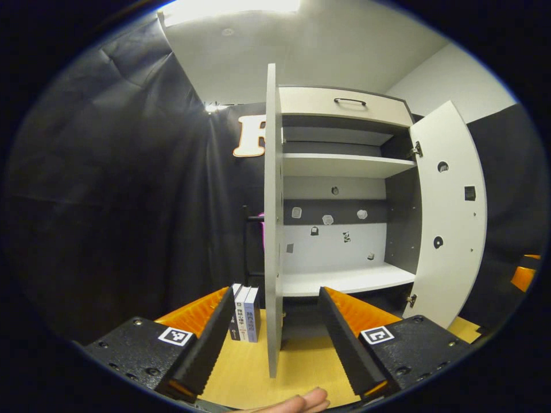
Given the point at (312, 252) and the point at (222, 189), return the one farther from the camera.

the point at (222, 189)

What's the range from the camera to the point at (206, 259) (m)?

0.882 m

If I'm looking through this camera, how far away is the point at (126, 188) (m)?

0.414 m

